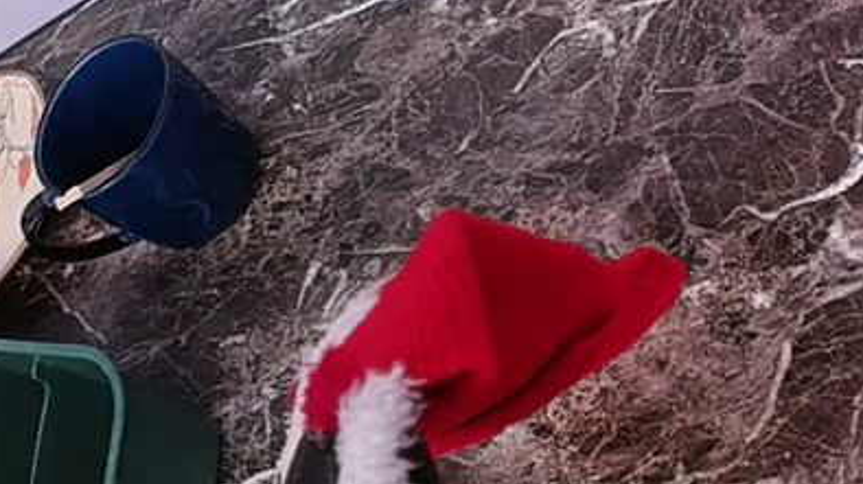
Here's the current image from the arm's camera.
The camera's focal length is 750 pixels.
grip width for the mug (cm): 11.5
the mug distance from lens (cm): 38.5
